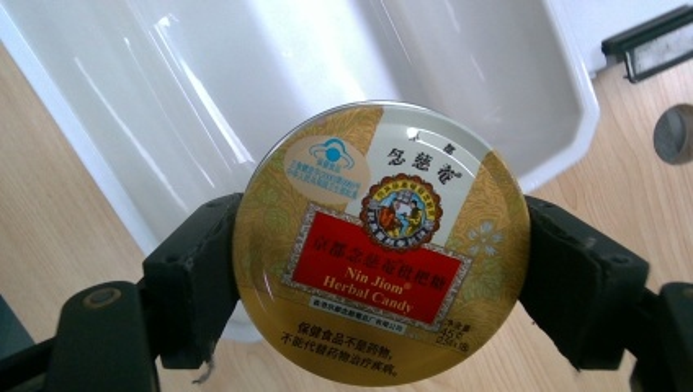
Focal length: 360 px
Could you estimate how much farther pixel (85, 211) is from the camera than the round candy tin at (381, 242) (centimetres)? No need to be exact. -> 16 cm
From this vantage point, how far off is pixel (579, 285) (centimetres)? No need to be exact. -> 7 cm
